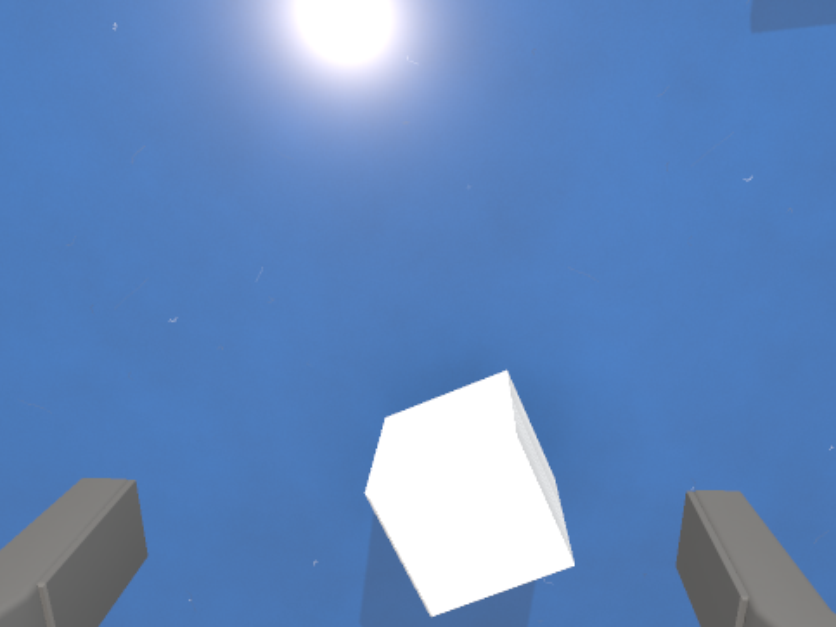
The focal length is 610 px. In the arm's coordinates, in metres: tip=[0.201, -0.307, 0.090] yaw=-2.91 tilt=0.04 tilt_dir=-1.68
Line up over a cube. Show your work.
Cube: pixel (468, 496)
Spot straight below the gripper: (437, 339)
Gap right in the picture ≈ 0.010 m
Gap up in the picture ≈ -0.027 m
Picture right, in the arm's axes = (cos(yaw), sin(yaw)) = (cos(-2.91), sin(-2.91)) = (-0.973, -0.230)
Picture up, in the arm's axes = (-sin(yaw), cos(yaw)) = (0.230, -0.973)
Move = gap right × picture right + gap up × picture up = 0.010 × (-0.973, -0.230) + (-0.027) × (0.230, -0.973) = (-0.016, 0.024) m
Target = tip + move = (0.201, -0.307) + (-0.016, 0.024) = (0.185, -0.283) m
Distance to move = √((-0.016)² + 0.024²) = 0.029 m
Lined up already (within 0.02 m)? 0.029 ≥ 0.02, so no
